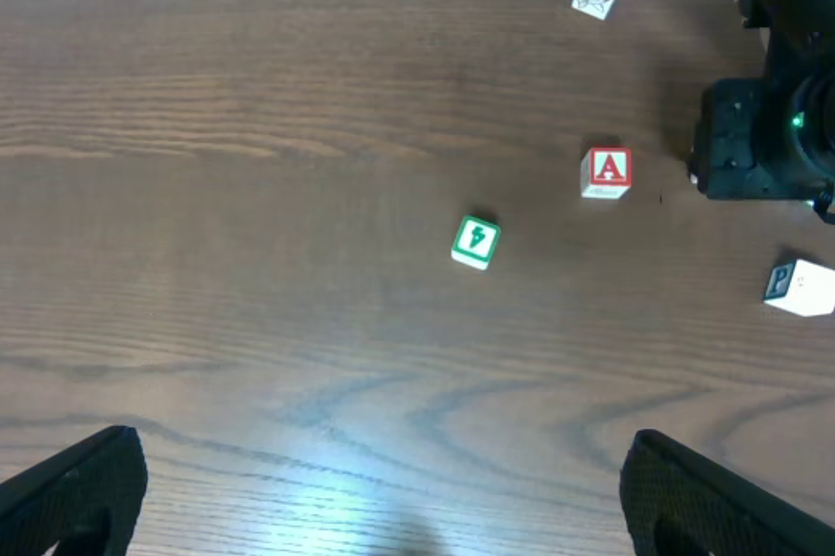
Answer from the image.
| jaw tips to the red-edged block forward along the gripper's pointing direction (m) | 0.307 |
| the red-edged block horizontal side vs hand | right |
